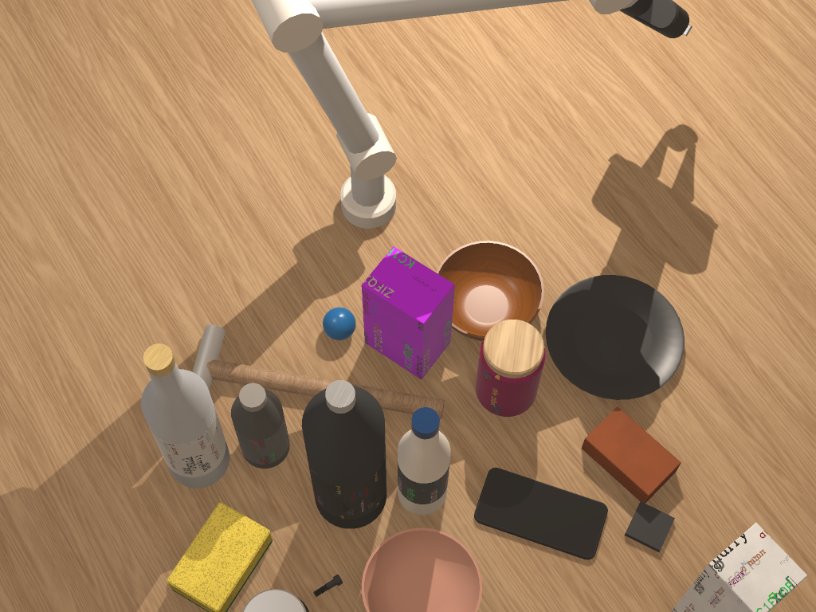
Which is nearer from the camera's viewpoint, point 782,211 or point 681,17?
point 681,17

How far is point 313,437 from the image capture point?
4.364 feet

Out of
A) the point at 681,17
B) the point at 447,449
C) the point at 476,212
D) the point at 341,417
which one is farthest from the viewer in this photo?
the point at 476,212

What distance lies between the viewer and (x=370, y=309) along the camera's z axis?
1.550m

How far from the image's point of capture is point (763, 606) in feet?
4.258

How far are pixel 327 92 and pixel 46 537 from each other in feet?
2.061

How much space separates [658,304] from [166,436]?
0.661 meters

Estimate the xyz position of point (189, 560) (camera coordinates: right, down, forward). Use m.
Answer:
(-0.254, 0.295, 1.483)

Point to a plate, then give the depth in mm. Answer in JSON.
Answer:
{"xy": [614, 337], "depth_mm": 1653}

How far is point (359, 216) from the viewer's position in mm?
1701

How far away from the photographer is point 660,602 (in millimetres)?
1501

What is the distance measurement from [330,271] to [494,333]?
288mm

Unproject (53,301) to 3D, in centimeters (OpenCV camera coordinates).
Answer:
(-46.5, -0.6, 167.7)

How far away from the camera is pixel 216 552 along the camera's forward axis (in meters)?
1.487

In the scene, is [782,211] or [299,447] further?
[782,211]

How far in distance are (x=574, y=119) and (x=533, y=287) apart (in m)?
0.294

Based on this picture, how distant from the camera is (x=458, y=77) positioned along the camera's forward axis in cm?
184.5

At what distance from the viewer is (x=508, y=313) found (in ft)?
5.471

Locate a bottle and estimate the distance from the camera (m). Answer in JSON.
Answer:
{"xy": [423, 464], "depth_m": 1.410}
